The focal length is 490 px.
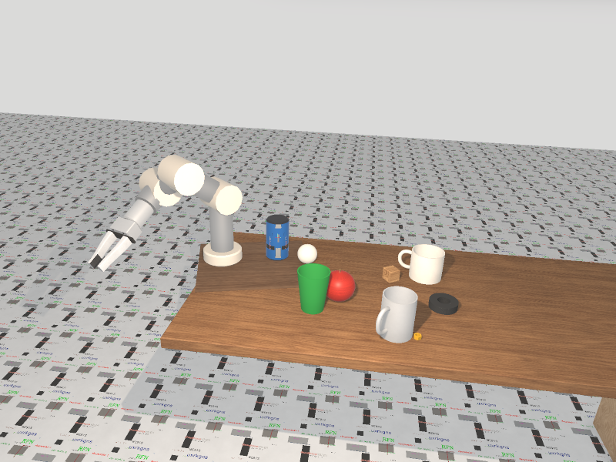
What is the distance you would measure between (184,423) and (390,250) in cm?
91.7

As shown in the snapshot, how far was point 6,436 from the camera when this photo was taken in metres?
1.596

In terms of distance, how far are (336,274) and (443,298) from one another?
0.278 m

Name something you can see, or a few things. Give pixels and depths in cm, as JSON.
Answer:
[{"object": "ball", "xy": [307, 253], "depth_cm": 137.8}, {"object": "cube", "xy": [391, 273], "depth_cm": 131.5}, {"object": "cup", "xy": [313, 287], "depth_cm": 113.5}, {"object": "can", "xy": [277, 237], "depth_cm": 138.7}]

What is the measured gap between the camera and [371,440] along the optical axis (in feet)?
5.348

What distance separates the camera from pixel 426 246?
137.4 centimetres

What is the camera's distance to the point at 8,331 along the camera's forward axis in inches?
82.88

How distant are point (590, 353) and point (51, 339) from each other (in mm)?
1983

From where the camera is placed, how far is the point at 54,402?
5.711ft

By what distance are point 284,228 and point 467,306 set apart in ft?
1.736

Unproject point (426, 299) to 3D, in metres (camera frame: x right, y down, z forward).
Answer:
(0.304, 0.175, 1.257)

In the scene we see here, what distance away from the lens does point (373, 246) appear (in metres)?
1.535

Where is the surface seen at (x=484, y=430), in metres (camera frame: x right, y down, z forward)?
(0.609, 0.689, 1.686)

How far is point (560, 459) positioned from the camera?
5.206 ft

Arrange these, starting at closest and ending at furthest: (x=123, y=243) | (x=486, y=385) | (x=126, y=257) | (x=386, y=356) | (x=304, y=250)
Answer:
(x=386, y=356) → (x=123, y=243) → (x=304, y=250) → (x=486, y=385) → (x=126, y=257)

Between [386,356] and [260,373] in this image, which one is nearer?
[386,356]

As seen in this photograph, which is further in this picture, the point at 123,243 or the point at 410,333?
the point at 123,243

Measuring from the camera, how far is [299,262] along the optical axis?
4.655 feet
